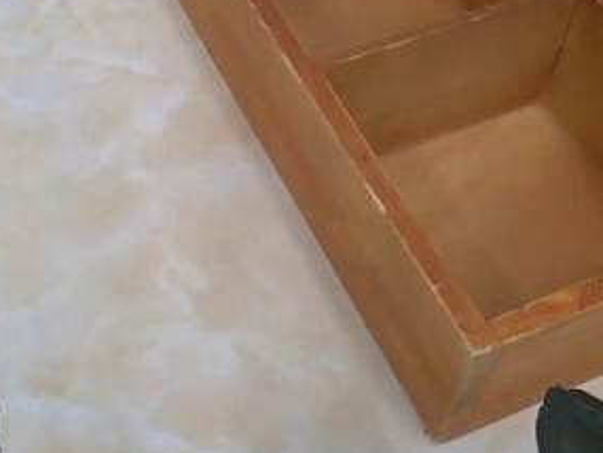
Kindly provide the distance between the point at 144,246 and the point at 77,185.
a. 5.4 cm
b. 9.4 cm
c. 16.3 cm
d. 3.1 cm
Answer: d. 3.1 cm
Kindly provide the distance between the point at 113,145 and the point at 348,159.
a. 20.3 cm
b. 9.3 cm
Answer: b. 9.3 cm
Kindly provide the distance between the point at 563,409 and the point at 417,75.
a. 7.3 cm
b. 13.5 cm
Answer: b. 13.5 cm
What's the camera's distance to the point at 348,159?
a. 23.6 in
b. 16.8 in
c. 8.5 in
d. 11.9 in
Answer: c. 8.5 in
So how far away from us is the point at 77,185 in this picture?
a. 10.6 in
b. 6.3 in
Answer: a. 10.6 in
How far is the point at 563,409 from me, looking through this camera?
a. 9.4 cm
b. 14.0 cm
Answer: b. 14.0 cm
